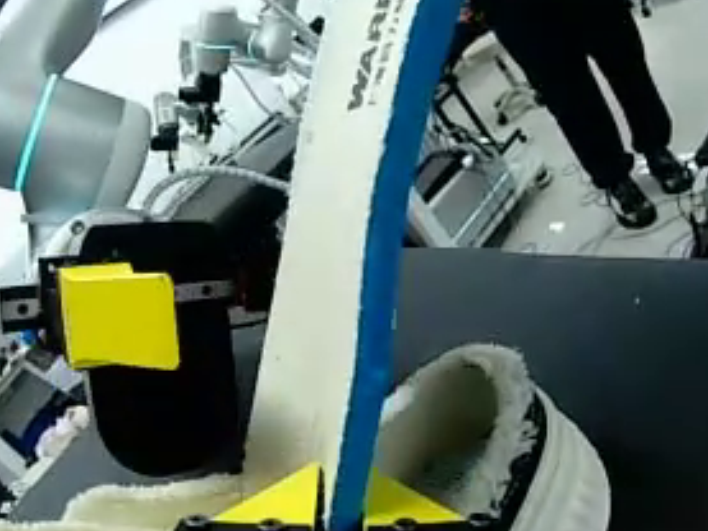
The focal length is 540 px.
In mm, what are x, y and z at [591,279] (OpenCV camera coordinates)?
(105, 6, 222)

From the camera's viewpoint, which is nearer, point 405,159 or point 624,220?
point 405,159

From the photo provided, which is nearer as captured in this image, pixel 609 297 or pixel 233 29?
pixel 609 297

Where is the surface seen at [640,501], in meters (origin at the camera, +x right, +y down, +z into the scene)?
(0.083, 0.068, 0.130)

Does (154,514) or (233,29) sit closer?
(154,514)

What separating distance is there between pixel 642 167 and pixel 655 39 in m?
1.259

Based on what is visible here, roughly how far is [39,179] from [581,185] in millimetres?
1814

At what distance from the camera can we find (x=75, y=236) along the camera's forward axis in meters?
0.272

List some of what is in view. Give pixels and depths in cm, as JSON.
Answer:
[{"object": "insole", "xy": [400, 57], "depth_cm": 8.2}, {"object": "shoe", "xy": [530, 453], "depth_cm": 12.2}]

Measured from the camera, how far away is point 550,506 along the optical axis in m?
0.117

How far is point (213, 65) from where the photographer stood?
134.0 centimetres

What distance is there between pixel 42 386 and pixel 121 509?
15.156ft

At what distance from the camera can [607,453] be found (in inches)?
5.97

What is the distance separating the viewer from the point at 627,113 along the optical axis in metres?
1.431

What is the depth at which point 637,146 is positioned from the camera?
149.5cm

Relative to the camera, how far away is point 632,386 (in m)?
0.164

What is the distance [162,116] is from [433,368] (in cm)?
211.8

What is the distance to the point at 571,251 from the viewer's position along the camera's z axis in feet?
5.167
